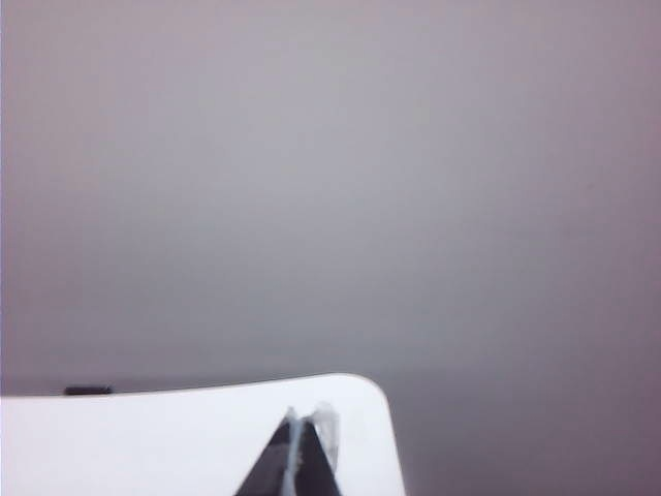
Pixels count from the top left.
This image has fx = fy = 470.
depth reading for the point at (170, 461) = 16.5 in
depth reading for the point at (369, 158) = 28.5 in
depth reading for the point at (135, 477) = 15.9 in
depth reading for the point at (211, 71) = 26.2 in
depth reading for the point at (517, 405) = 36.5 in
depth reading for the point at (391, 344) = 34.3 in
